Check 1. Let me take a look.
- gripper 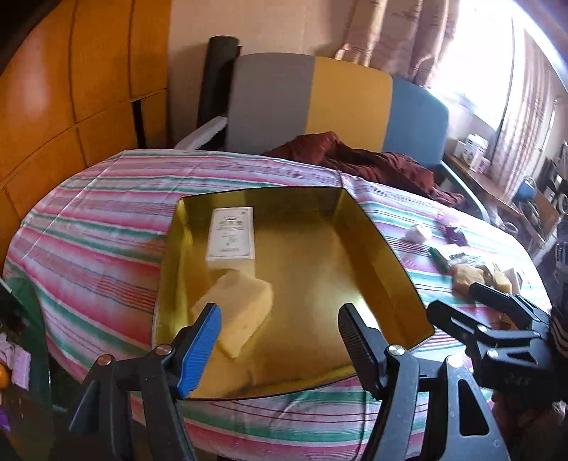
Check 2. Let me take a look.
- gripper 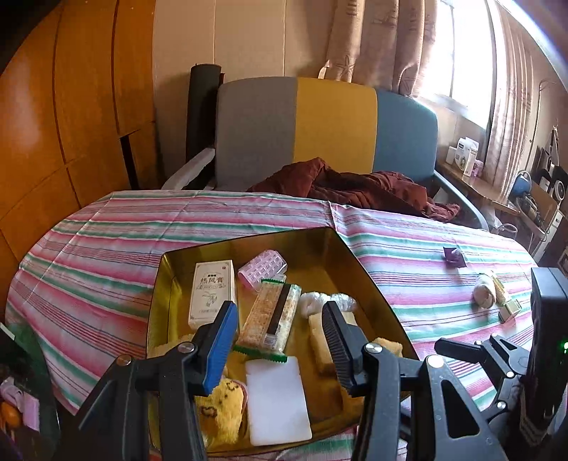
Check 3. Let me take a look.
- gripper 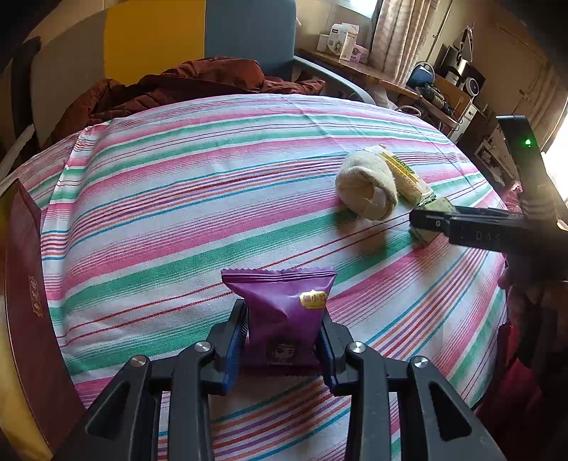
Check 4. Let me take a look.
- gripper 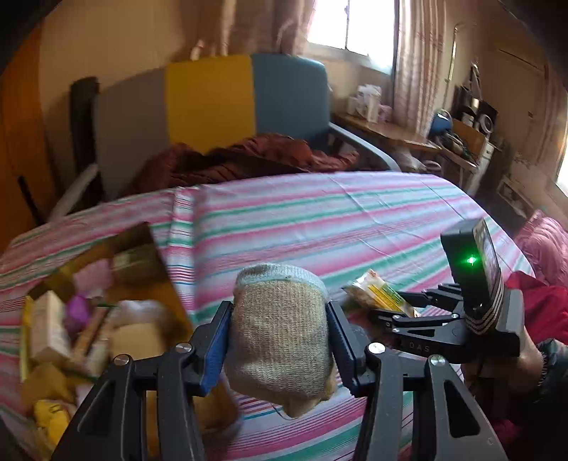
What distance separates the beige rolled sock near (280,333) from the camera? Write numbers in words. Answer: Three inches.
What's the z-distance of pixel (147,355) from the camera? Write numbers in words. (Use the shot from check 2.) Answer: Seven inches.
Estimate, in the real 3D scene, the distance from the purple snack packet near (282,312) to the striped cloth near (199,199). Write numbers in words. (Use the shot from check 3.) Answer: Five inches.
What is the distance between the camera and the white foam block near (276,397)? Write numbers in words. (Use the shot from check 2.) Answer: Seven inches.
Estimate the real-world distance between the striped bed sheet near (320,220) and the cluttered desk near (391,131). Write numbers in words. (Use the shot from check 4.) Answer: Thirty-nine inches.
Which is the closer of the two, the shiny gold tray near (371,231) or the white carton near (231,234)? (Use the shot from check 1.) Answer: The white carton.
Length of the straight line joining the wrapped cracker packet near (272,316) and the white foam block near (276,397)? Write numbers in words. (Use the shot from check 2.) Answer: Four inches.
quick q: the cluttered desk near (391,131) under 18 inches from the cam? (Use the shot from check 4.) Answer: Nope.
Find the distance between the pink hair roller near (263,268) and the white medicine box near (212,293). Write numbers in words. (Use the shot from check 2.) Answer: Three inches.
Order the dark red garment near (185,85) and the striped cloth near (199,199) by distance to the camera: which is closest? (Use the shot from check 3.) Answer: The striped cloth.
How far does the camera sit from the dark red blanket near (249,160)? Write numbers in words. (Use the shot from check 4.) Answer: Twenty-one inches.
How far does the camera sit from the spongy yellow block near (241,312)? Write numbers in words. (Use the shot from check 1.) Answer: Seven inches.
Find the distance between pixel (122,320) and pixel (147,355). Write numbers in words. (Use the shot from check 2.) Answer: Five inches.
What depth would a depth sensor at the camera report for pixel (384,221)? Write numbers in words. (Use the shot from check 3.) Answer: Eight inches.
